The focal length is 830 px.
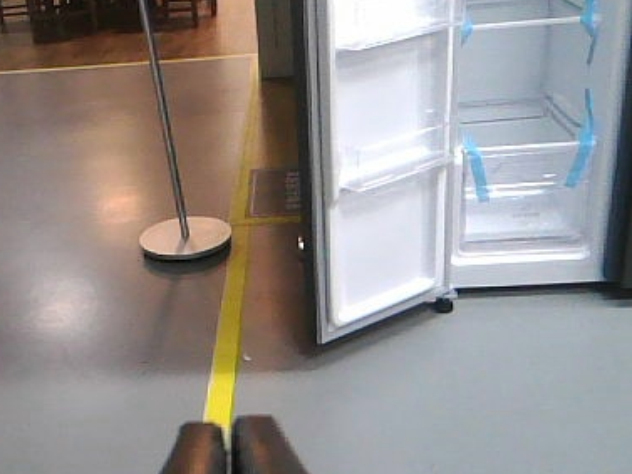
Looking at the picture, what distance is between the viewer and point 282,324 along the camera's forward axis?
6.316ft

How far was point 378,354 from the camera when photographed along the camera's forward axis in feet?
5.871

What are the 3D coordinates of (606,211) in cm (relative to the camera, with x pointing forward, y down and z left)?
(193.2, -5.4, -63.8)

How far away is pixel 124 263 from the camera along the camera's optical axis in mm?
2370

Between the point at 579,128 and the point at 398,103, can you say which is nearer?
the point at 398,103

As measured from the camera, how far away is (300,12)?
1.472 metres

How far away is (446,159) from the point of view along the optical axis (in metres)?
1.750

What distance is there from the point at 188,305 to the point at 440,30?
947mm

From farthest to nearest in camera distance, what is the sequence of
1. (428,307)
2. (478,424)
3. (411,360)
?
(428,307) > (411,360) > (478,424)

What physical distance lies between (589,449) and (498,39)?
1.029 meters

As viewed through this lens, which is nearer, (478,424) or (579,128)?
(478,424)

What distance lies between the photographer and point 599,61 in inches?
73.93

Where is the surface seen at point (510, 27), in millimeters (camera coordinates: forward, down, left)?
(2062, -497, -457)

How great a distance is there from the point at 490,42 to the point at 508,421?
0.961 m

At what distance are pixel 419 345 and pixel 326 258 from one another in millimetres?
320

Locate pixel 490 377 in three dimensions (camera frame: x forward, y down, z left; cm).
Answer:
(169.1, 28.2, -34.5)

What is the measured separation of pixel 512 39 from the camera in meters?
2.096

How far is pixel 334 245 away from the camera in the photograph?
1654mm

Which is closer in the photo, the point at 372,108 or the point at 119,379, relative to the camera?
the point at 372,108

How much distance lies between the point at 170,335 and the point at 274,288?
0.290 meters

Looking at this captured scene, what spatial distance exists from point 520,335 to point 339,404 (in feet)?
1.473

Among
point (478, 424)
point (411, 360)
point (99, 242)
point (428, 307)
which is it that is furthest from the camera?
point (99, 242)

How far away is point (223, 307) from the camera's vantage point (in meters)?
2.022
